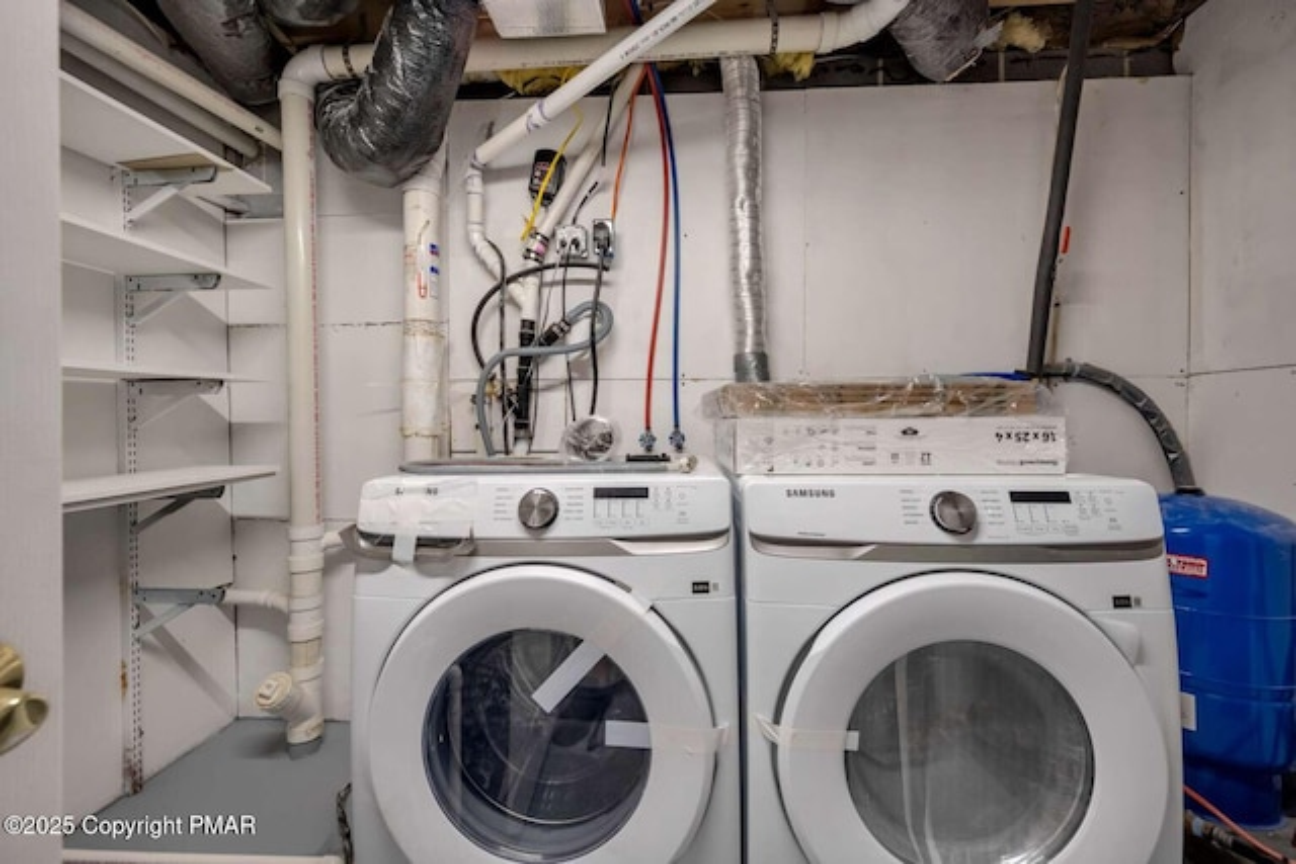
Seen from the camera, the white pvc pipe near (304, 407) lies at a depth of one hundred fifty-five centimetres.
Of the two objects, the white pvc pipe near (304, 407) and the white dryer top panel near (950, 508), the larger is the white pvc pipe.
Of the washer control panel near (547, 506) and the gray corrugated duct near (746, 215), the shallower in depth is the washer control panel.
